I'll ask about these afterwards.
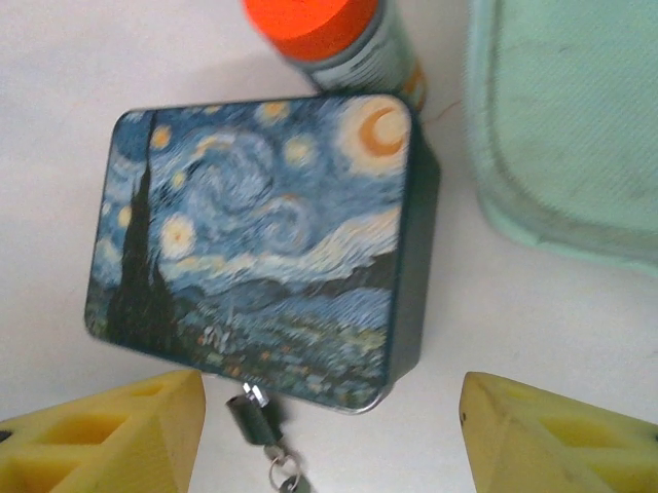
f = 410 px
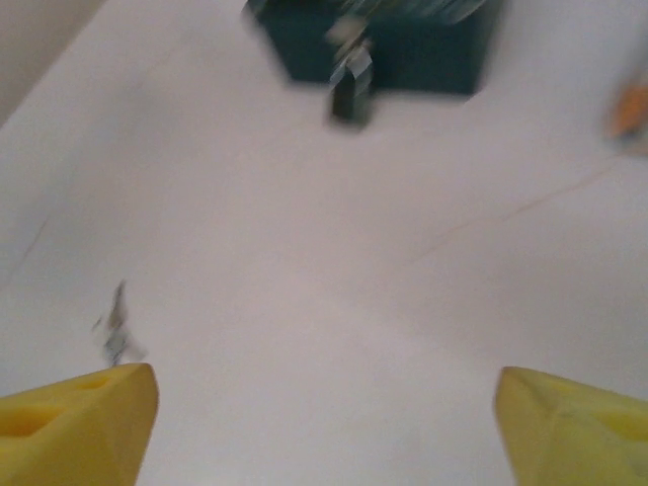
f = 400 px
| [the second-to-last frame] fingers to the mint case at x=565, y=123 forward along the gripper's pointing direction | 55 millimetres |
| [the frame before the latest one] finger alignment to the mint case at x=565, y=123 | Right: 69 millimetres, then up: 51 millimetres |
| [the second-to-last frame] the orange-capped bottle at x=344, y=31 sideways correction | Right: 4 millimetres |
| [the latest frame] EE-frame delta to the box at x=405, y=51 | Right: 52 millimetres, then up: 68 millimetres, then forward: 227 millimetres |
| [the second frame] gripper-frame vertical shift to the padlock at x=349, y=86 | Up: 44 millimetres |
